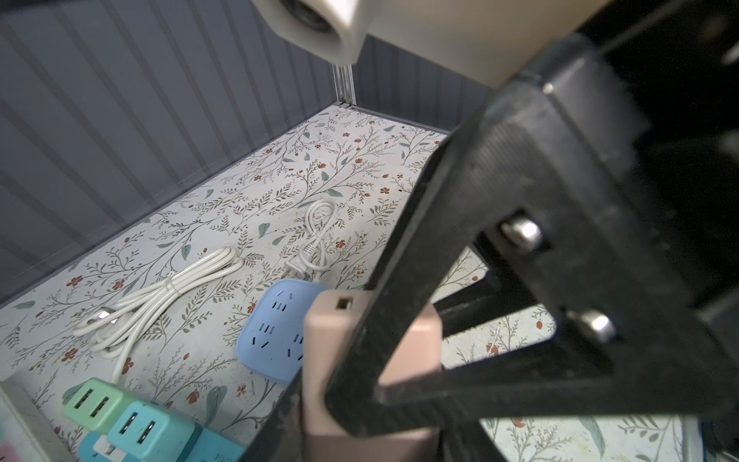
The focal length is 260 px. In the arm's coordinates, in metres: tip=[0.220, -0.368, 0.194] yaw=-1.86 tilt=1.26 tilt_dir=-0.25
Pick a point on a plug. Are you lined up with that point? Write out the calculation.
Plug: at (98, 403)
Where the gripper would land if lowered vertically: (367, 381)
Gap right in the picture ~ -0.218 m
Gap up in the picture ~ 0.026 m, ignoring height (the point only appears below the landing spot because of the viewpoint)
Picture right, in the arm's axes = (cos(yaw), sin(yaw)) = (cos(-1.86), sin(-1.86)) = (-0.285, -0.958)
Picture up, in the arm's axes = (-sin(yaw), cos(yaw)) = (0.958, -0.285)
Move = gap right * picture right + gap up * picture up = -0.218 * (-0.285, -0.958) + 0.026 * (0.958, -0.285) = (0.087, 0.201) m
Goal = tip + move = (0.220, -0.368) + (0.087, 0.201) = (0.307, -0.167) m
Length of the move = sqrt(0.087**2 + 0.201**2) = 0.219 m
Lined up (within 0.02 m)? 0.219 >= 0.02, so no
